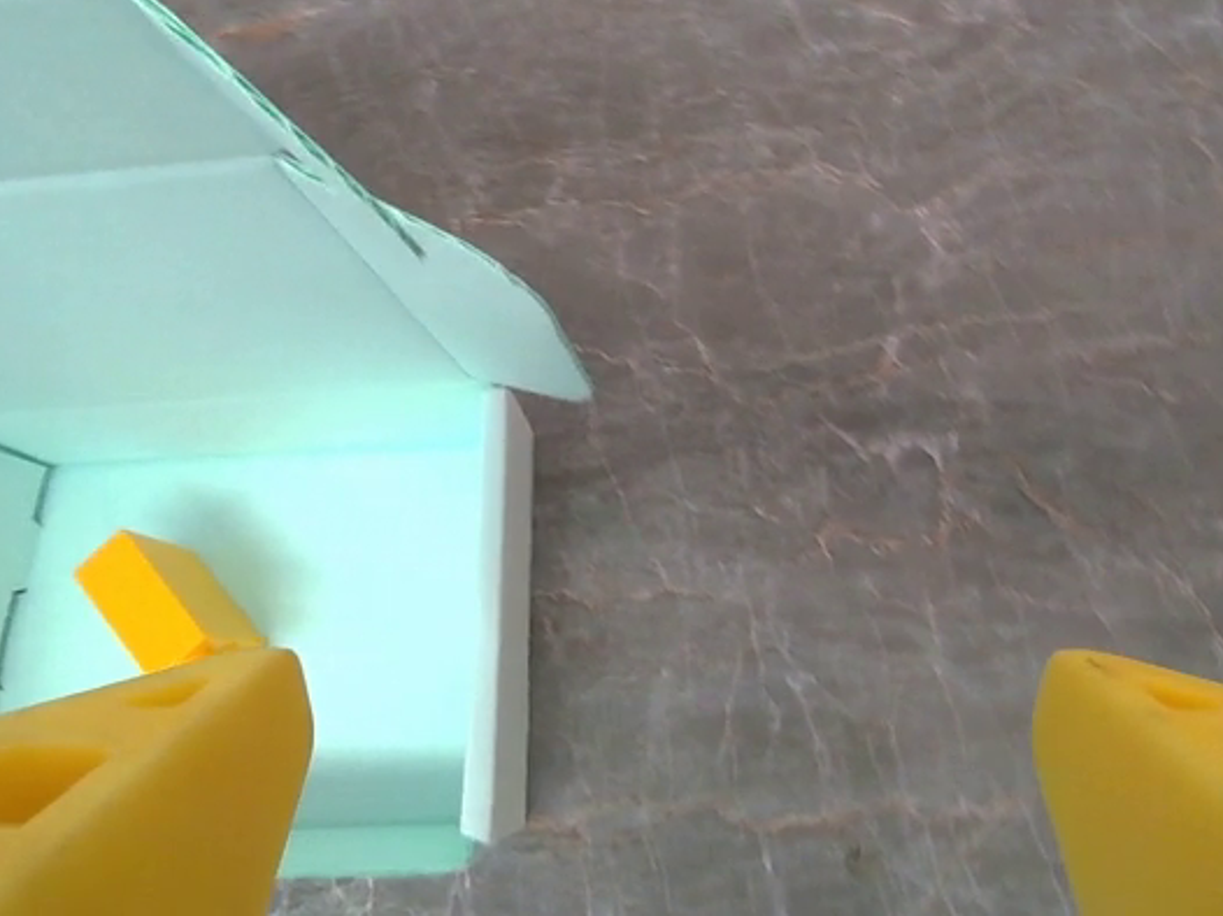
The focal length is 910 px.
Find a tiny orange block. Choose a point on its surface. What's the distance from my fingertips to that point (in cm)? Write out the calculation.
Where the fingertips would meet: pixel (673, 692), depth: about 9.3 cm
Tiny orange block: pixel (156, 591), depth: about 21.9 cm
Ahead = object depth - fingertip depth = 21.9 - 9.3 = 12.6 cm
Right of the fingertips: about -12.5 cm
Down from the fingertips: about 2.3 cm
Total distance = sqrt(ahead^2 + right^2 + down^2) = sqrt(12.6^2 + (-12.5)^2 + 2.3^2) = 17.9 cm
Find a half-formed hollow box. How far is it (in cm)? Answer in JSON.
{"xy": [187, 340], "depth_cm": 19.0}
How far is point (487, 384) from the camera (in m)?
0.219
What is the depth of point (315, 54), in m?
0.323
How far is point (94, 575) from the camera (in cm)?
22.2
